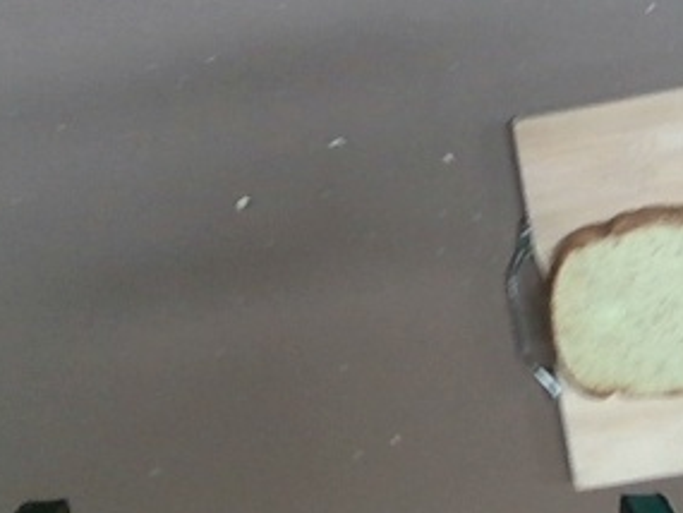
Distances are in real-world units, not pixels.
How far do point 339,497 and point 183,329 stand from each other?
0.15 metres

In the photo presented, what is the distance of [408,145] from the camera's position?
0.53m

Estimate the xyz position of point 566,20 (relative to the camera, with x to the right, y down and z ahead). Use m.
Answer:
(0.124, -0.130, 0.494)

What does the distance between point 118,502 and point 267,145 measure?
26.1 centimetres

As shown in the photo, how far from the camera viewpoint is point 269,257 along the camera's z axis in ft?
1.83

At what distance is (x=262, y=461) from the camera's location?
1.991 feet

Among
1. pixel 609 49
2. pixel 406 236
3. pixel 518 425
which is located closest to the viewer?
pixel 609 49

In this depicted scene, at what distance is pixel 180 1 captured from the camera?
20.10 inches

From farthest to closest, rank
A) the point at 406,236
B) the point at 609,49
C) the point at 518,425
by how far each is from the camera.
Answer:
the point at 518,425 > the point at 406,236 > the point at 609,49

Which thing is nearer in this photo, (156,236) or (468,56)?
(468,56)

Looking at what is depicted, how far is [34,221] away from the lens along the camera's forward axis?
0.56 meters

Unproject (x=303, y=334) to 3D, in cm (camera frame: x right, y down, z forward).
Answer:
(-2.2, 4.6, 57.4)

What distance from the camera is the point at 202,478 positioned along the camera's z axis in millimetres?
615

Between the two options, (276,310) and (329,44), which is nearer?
(329,44)

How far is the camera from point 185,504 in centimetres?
62.3

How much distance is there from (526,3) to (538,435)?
10.47 inches

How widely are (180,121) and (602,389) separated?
287mm

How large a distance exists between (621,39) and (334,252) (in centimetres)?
20.6

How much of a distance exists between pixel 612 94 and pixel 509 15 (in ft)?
0.24

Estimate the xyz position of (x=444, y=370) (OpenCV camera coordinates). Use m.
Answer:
(0.064, 0.069, 0.574)

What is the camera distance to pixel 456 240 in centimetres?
54.4

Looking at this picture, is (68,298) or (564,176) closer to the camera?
(564,176)

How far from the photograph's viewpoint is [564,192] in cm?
51.5
